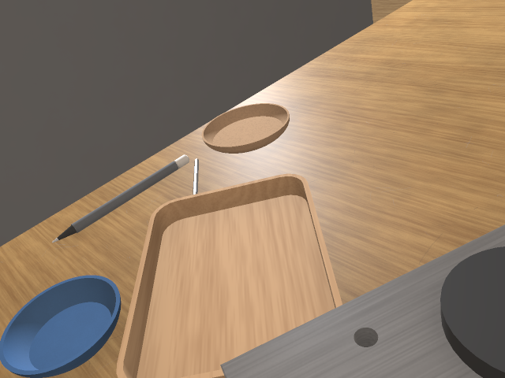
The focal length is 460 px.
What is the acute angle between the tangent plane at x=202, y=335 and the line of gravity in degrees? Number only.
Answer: 90
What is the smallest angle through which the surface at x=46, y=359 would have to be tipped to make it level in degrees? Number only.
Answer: 0
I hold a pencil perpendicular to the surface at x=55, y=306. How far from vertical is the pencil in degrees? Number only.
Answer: 49
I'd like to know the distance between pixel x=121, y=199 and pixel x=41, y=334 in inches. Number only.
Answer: 5
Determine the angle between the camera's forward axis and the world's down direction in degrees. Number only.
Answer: 58
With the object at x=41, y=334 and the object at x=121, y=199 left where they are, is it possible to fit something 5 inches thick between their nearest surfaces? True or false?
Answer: False.
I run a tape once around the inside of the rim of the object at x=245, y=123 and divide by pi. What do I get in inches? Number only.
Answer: 3
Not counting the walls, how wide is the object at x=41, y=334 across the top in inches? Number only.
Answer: 3
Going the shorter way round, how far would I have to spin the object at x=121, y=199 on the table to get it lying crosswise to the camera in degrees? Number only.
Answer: 43
